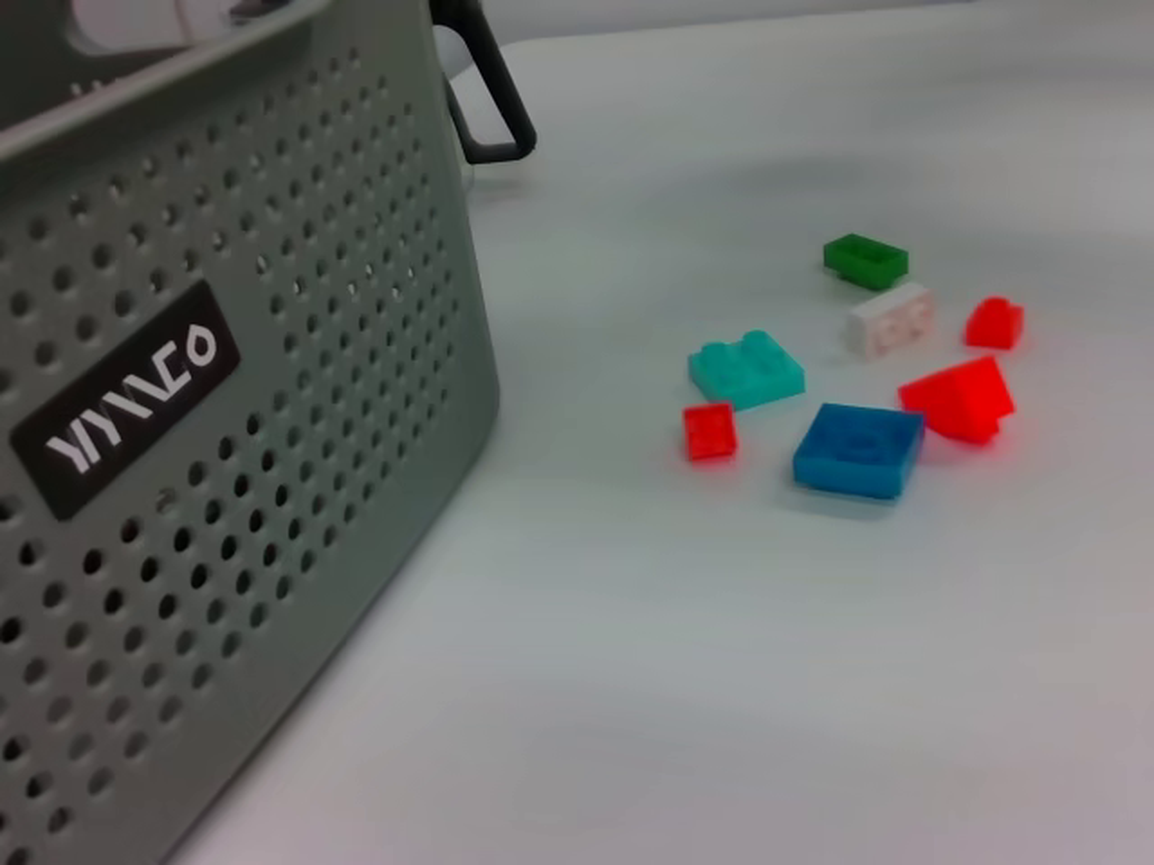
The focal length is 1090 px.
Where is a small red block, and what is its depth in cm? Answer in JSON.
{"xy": [711, 433], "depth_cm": 35.2}
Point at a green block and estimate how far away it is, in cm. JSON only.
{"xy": [859, 260], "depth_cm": 43.1}
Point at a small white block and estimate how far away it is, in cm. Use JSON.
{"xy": [891, 319], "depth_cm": 38.9}
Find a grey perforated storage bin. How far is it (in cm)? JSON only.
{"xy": [213, 503], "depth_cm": 24.4}
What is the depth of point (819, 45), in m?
0.739
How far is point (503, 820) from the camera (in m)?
0.249
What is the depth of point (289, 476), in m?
0.267
